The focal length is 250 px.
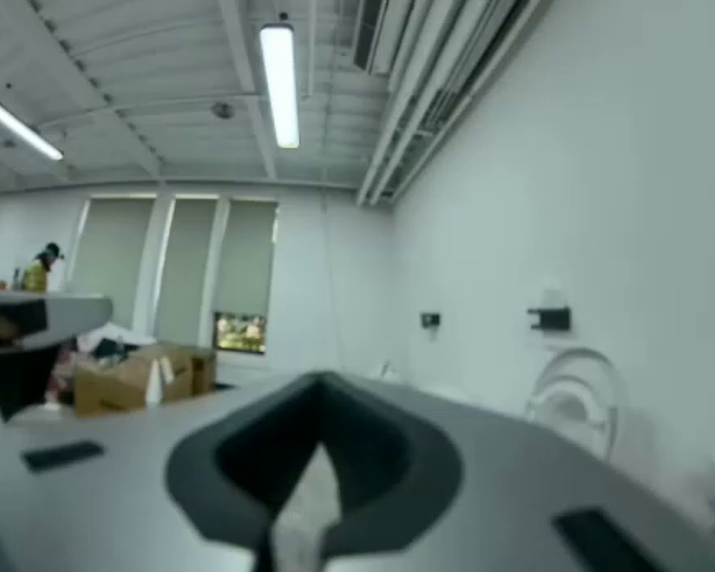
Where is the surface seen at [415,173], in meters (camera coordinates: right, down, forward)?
(0.639, -1.182, 2.468)

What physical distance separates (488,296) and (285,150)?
2465 millimetres

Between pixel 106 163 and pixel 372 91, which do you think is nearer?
pixel 372 91

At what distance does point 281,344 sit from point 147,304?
1840mm

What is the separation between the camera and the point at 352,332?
9.593ft

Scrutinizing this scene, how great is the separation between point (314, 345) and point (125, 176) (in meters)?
3.514

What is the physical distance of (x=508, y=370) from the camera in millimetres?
1211

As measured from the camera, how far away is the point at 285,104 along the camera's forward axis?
57.20 inches

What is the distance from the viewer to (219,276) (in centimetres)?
278.1

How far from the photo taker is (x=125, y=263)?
98.65 inches

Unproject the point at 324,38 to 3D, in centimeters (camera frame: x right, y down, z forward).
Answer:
(-16.7, -166.4, 118.2)

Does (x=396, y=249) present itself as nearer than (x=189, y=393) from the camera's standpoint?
No

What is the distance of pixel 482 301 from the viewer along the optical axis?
4.826 ft

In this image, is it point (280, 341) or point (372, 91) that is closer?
point (372, 91)

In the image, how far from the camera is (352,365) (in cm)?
287.7

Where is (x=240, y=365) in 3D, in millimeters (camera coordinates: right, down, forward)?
(-1338, 969, 2674)

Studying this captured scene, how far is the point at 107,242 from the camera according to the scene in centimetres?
246.7

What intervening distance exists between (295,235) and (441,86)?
7.357 ft

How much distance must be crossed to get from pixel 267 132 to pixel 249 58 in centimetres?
85.5

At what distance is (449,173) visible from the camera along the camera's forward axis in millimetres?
1806

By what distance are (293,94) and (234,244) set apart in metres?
2.041
